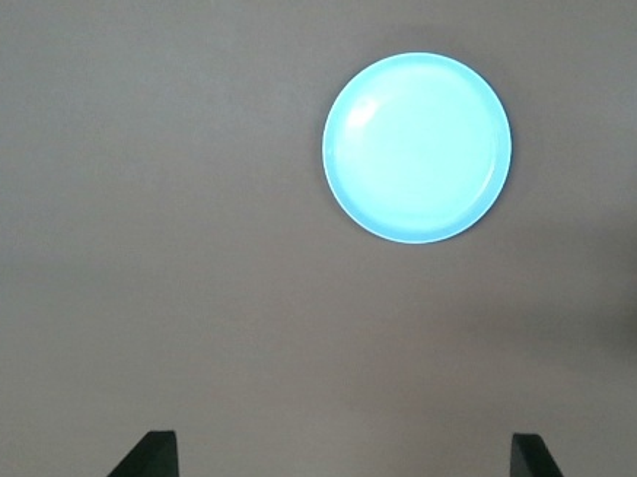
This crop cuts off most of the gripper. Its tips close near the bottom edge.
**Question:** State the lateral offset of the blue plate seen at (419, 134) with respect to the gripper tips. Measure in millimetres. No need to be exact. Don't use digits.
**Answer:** Forty-nine millimetres right.

